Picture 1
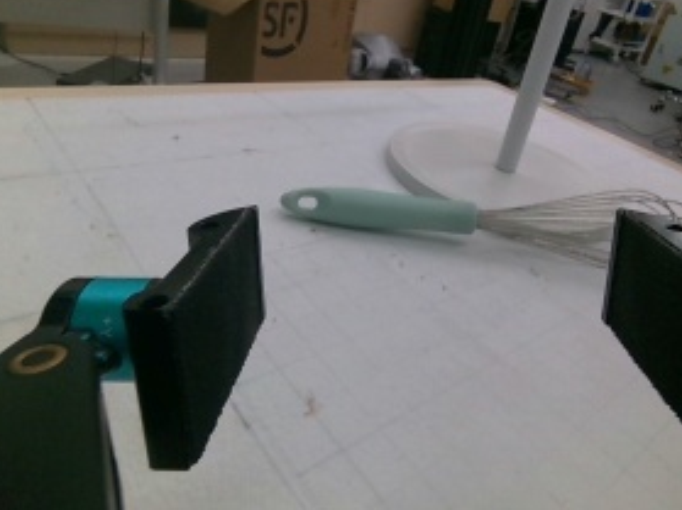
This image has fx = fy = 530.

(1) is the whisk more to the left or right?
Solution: right
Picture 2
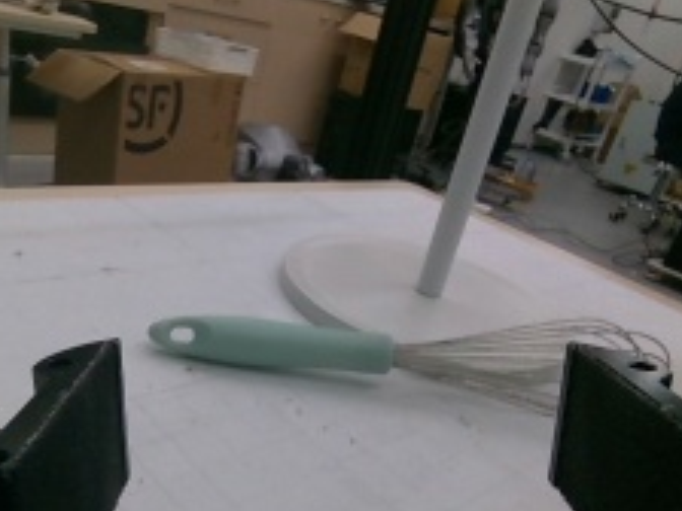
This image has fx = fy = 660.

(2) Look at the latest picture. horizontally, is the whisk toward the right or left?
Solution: right
